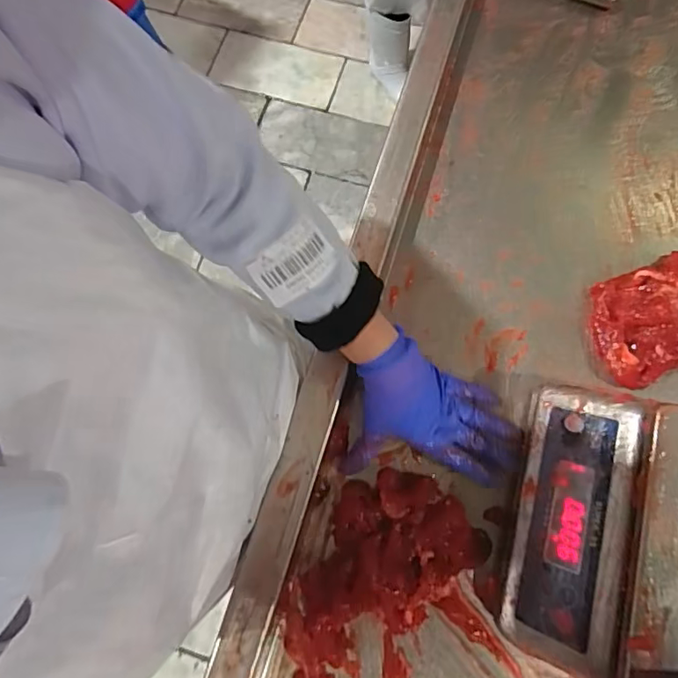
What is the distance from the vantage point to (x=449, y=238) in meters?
0.563

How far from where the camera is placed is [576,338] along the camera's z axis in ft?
1.760

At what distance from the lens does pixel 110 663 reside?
0.226 m

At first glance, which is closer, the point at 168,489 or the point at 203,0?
the point at 168,489

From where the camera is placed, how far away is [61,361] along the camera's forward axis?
18.1 cm

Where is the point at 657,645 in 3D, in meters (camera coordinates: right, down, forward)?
(0.236, 0.220, 0.407)

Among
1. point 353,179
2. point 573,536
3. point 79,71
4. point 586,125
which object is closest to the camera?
point 79,71

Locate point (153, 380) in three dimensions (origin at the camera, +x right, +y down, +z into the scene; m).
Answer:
(-0.078, 0.015, 0.234)

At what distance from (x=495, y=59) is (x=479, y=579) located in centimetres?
56.7

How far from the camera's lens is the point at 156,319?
232 mm

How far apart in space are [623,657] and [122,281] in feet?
1.436

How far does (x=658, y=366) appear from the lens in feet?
1.687

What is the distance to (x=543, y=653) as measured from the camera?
1.532ft

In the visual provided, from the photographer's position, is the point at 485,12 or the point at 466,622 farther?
the point at 485,12

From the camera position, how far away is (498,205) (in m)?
0.566

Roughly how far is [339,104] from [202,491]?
1.440 metres

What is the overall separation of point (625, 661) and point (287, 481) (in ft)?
0.962

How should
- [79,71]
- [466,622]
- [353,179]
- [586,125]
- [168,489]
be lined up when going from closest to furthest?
[79,71] → [168,489] → [466,622] → [586,125] → [353,179]

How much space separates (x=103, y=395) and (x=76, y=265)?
0.048 m

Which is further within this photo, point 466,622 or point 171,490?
point 466,622

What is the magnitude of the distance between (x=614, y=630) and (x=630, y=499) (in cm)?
9.8

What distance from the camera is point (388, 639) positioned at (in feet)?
1.713

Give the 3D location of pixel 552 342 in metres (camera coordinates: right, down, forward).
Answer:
(0.225, 0.000, 0.538)
